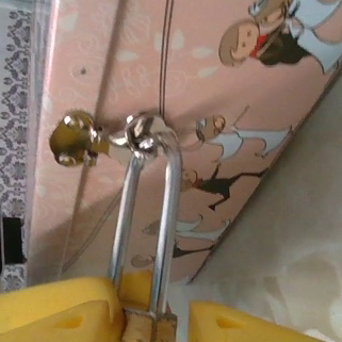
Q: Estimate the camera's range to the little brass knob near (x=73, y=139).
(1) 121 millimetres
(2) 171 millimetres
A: 1
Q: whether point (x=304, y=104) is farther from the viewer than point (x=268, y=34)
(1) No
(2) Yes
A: 2
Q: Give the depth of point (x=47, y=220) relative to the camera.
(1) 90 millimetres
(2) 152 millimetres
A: 2
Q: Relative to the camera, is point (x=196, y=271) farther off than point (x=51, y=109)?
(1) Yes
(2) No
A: 1
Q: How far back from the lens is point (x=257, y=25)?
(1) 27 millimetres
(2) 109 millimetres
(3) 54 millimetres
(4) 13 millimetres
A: 2
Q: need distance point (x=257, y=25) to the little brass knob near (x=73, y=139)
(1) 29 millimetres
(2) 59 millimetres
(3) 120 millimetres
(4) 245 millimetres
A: 2
